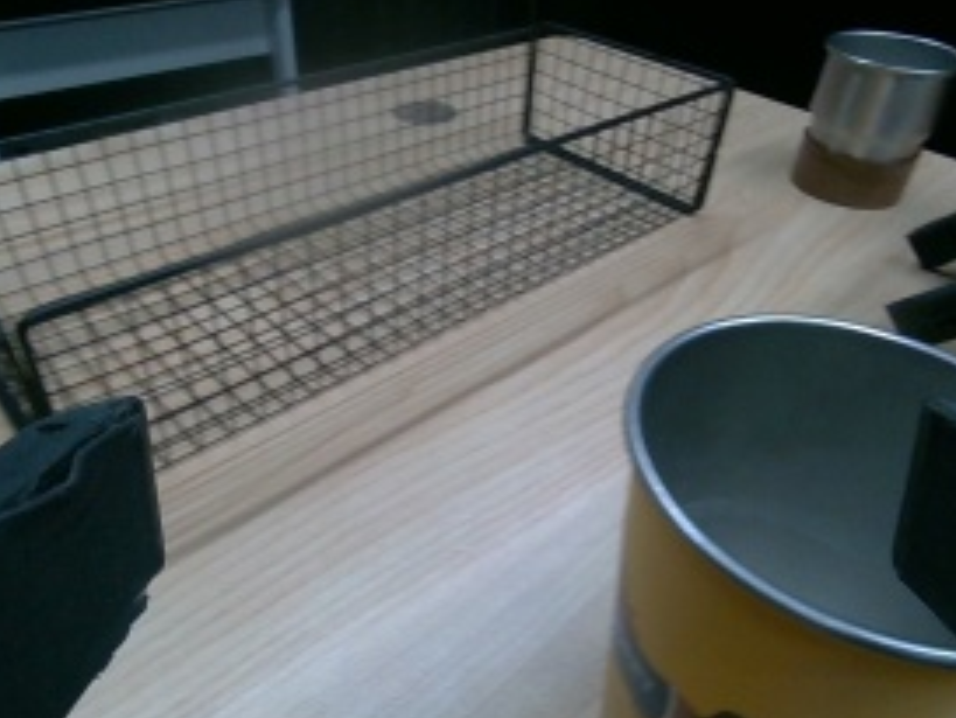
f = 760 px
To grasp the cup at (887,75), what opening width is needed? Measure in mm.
approx. 68 millimeters

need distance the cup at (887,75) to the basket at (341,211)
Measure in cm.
approx. 33.7 centimeters

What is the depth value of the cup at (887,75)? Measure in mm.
approx. 419 millimeters

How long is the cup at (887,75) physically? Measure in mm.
approx. 112 millimeters

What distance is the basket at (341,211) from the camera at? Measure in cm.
approx. 26.9 centimeters

